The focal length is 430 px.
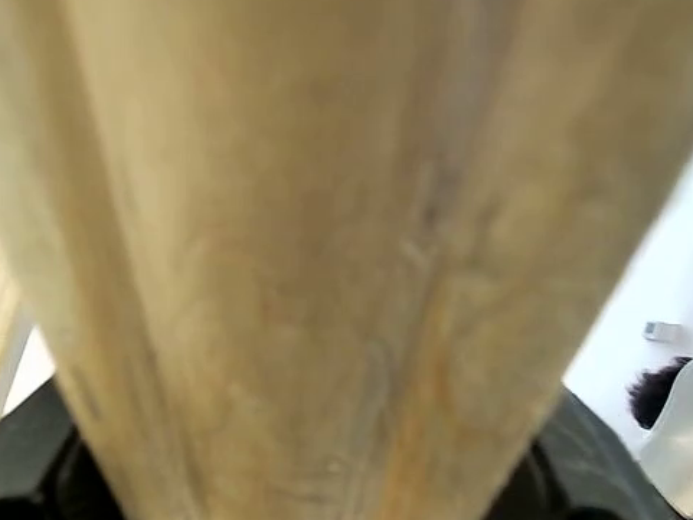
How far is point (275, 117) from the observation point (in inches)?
1.57

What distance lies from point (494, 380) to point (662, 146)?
0.097ft

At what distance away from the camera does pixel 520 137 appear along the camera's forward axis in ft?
0.138

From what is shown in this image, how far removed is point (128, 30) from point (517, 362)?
52 mm

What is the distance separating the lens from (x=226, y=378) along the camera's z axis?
51mm

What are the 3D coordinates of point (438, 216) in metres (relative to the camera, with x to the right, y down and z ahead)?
(0.009, -0.004, 0.044)

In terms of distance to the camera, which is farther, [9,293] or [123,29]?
[9,293]

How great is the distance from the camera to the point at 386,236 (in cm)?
4.4

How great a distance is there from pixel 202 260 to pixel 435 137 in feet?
0.086

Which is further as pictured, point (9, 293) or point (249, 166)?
point (9, 293)

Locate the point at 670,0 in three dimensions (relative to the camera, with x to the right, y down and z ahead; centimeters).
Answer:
(2.8, -2.2, 4.0)

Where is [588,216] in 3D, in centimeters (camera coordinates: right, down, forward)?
(2.4, -0.4, 4.5)

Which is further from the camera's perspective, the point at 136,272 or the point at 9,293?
the point at 9,293

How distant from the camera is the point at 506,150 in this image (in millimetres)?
43

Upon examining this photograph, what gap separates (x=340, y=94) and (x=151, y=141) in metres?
0.018

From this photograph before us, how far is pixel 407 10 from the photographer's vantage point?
3.8cm

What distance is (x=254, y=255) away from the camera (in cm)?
4.4

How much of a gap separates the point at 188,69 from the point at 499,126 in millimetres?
29

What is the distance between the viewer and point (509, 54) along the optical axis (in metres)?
0.040

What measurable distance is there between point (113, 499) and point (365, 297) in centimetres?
4.6

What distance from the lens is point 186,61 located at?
38 millimetres
